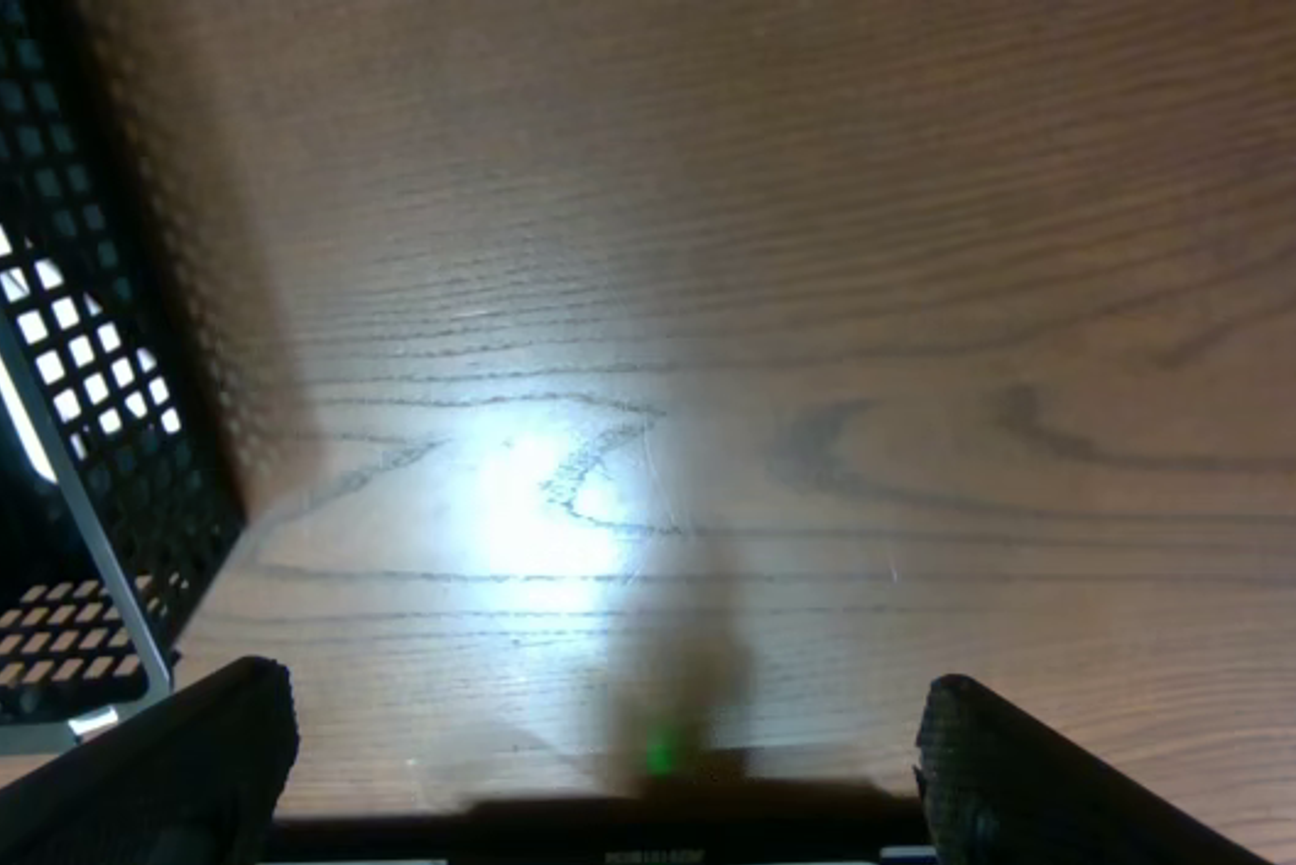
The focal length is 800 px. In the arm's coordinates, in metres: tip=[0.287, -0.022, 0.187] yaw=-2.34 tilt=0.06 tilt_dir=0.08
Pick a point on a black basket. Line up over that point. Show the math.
Black basket: at (15, 584)
Where the gripper would land: (628, 319)
Offset right in the picture ≈ -0.253 m
Offset up in the picture ≈ -0.113 m
Picture right, in the arm's axes = (cos(yaw), sin(yaw)) = (cos(-2.34), sin(-2.34)) = (-0.696, -0.718)
Picture up, in the arm's axes = (-sin(yaw), cos(yaw)) = (0.718, -0.696)
Move = offset right × picture right + offset up × picture up = -0.253 × (-0.696, -0.718) + (-0.113) × (0.718, -0.696) = (0.095, 0.260) m
New position = tip + move = (0.287, -0.022) + (0.095, 0.260) = (0.382, 0.238) m
Length of the move = √(0.095² + 0.260²) = 0.277 m
Lined up already (within 0.02 m)? 0.277 ≥ 0.02, so no
